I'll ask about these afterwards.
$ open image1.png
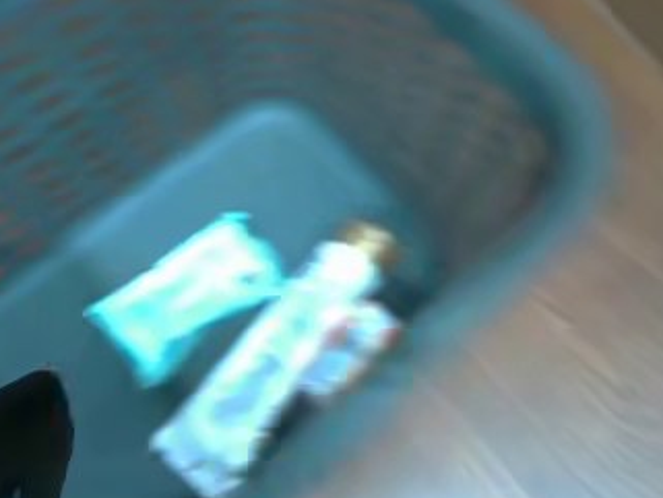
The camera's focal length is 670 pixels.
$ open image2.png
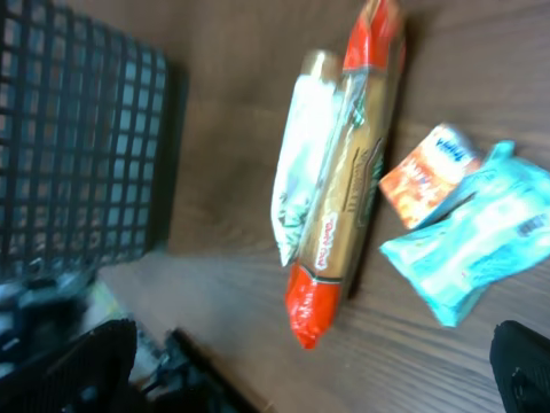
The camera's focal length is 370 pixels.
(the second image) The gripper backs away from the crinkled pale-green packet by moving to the left.
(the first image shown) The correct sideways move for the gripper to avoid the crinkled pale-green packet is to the right.
